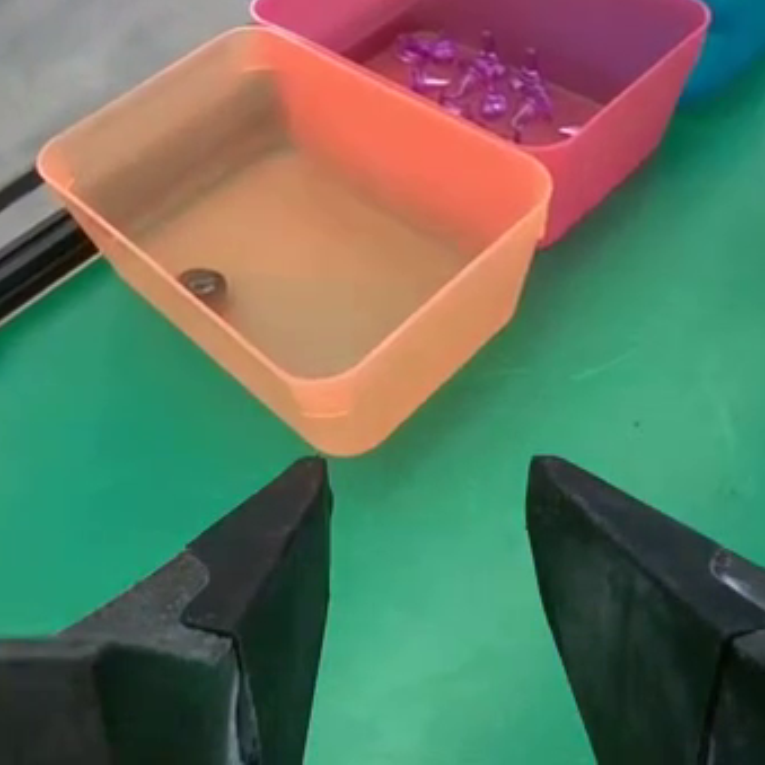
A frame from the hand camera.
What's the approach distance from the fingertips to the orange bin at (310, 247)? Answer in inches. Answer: 10.5
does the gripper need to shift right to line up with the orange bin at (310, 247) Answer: no
